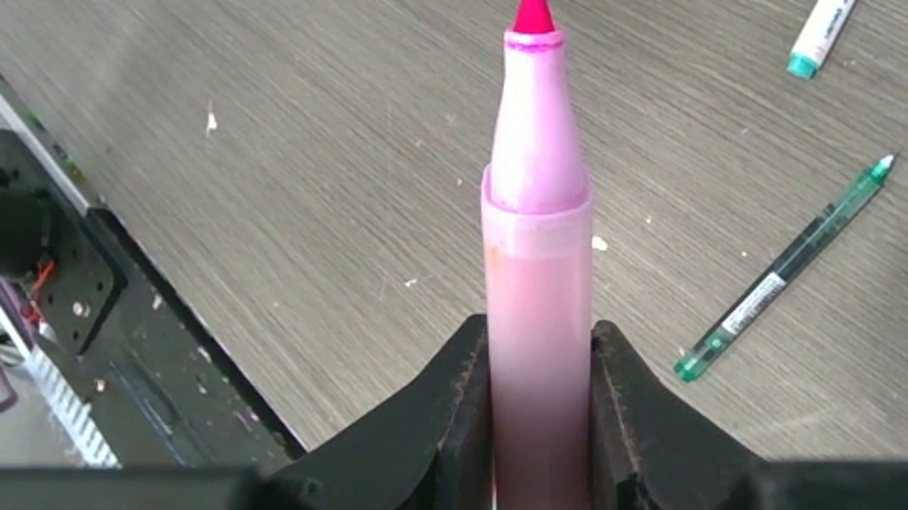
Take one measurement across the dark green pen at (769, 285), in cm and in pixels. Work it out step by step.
True size ≈ 12.0 cm
Endpoints: (679, 377), (894, 158)
Apparent size = √((894 − 679)² + (377 − 158)²) = 307 px
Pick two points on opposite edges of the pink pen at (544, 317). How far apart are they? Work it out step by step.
True size ≈ 1.4 cm
Endpoints: (487, 317), (591, 317)
Apparent size = 591 − 487 = 104 px
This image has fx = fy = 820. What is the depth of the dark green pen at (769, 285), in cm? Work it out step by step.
Depth = focal length × true size / apparent size = 820 × 12.0 / 307 = 32.1 cm
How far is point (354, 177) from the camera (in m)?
0.442
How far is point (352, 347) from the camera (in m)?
0.434
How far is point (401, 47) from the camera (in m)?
0.434
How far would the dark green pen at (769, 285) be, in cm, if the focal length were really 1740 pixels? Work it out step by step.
Depth = focal length × true size / apparent size = 1740 × 12.0 / 307 = 68.0 cm
